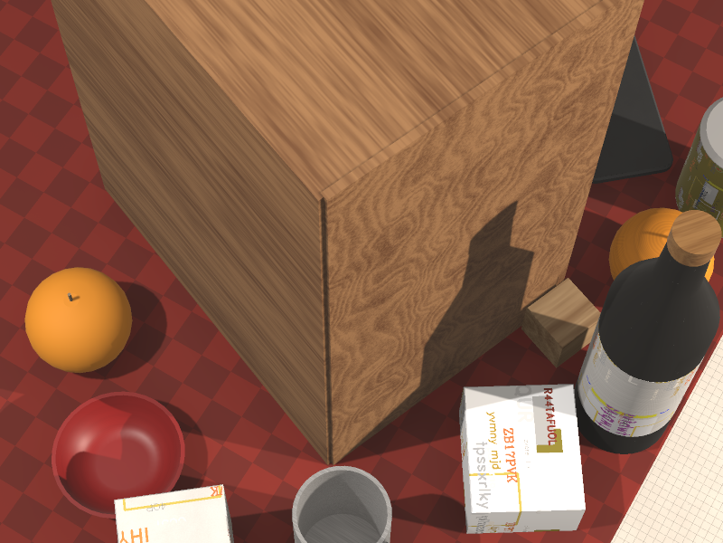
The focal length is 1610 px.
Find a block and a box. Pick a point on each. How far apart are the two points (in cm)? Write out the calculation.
Block: pixel (560, 322), depth ≈ 122.9 cm
Box: pixel (521, 459), depth ≈ 116.9 cm
Gap in the image plane ≈ 10.3 cm
Depth gap = 122.9 - 116.9 = 6.0 cm
Straight-line distance = sqrt(gap in the image plane^2 + depth gap^2) = sqrt(10.3^2 + 6.0^2) = 11.9 cm
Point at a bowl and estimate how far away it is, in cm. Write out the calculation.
Position in the image: (117, 452)
Opposite edges: (56, 481), (177, 422)
Size in the image = sqrt((177 - 56)^2 + (481 - 422)^2) = 135 px
Actual size ≈ 9.8 cm
Depth = focal length * actual size / size in the image = 1610 * 9.8 / 135 = 116.9 cm
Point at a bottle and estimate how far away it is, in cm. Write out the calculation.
Position in the image: (650, 340)
Opposite edges: (601, 312), (707, 350)
Size in the image = sqrt((707 - 601)^2 + (350 - 312)^2) = 113 px
Actual size ≈ 7.4 cm
Depth = focal length * actual size / size in the image = 1610 * 7.4 / 113 = 105.4 cm
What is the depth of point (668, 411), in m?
1.160
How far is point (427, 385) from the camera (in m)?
1.226
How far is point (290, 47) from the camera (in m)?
0.875
